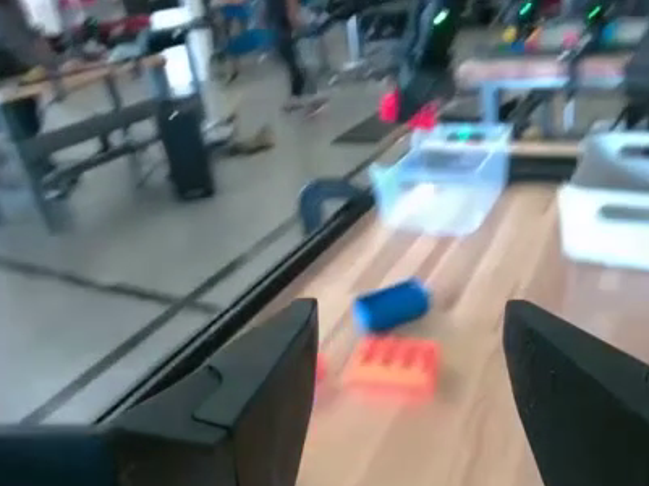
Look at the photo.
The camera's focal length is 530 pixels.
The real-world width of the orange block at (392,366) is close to 1.7 inches.
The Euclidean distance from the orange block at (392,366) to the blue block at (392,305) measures 3.2 inches.
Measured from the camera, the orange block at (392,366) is 15.7 inches away.
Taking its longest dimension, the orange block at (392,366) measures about 2.7 inches.
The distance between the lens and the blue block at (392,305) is 18.5 inches.
